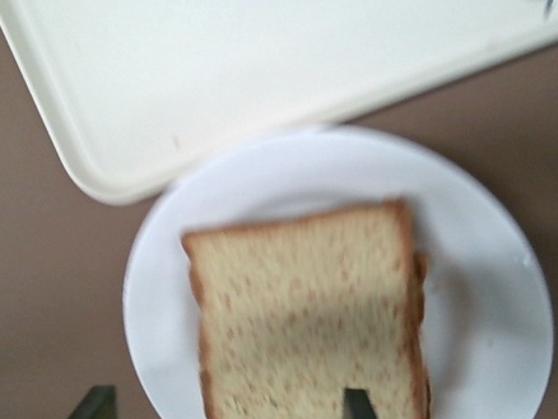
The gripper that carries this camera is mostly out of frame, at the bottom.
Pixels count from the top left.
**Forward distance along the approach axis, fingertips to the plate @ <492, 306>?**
That'd be 3.2 inches.

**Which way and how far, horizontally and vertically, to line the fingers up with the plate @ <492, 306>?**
Roughly 4.9 inches to the right and 0.5 inches up.

